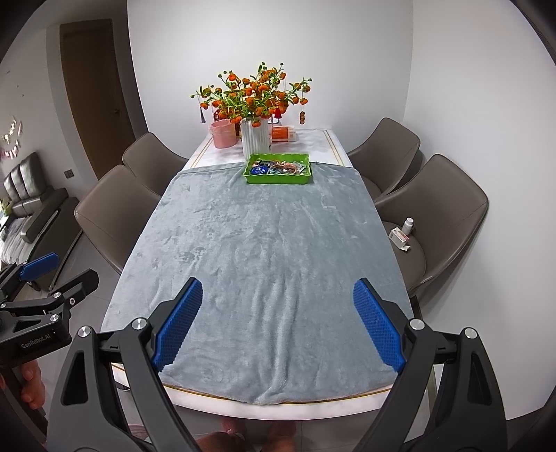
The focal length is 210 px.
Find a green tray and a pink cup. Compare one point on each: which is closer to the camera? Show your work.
Green tray: pixel (282, 157), depth ≈ 86.0 cm
Pink cup: pixel (222, 130), depth ≈ 99.6 cm
Compare the depths: 86.0 < 99.6
Closer to the camera: green tray
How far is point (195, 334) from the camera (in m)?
0.397
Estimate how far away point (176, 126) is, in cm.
119.2
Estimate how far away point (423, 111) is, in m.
0.883
